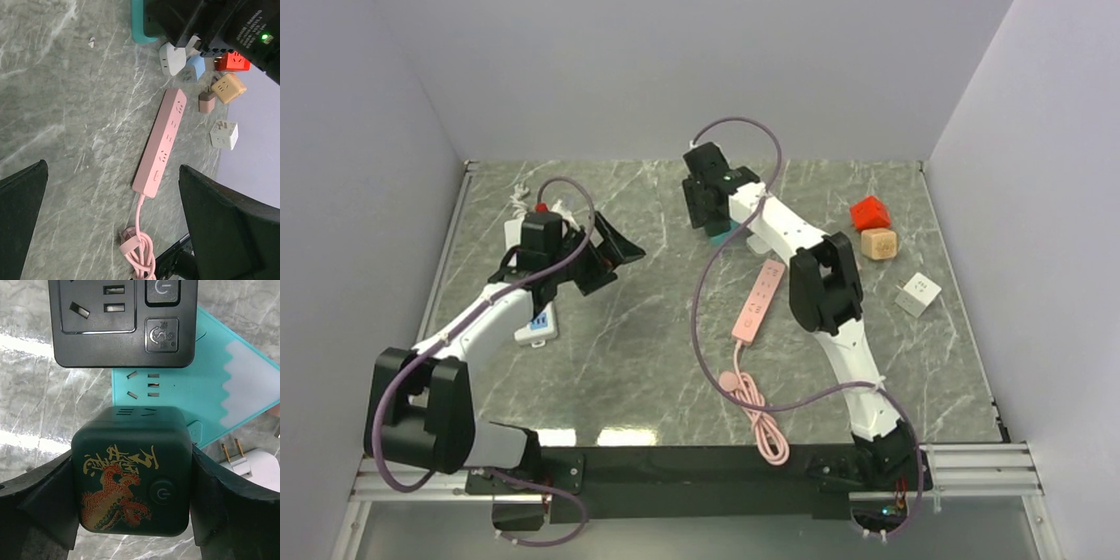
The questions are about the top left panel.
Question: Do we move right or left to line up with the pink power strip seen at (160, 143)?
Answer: right

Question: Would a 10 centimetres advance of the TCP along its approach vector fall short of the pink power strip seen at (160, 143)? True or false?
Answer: True.

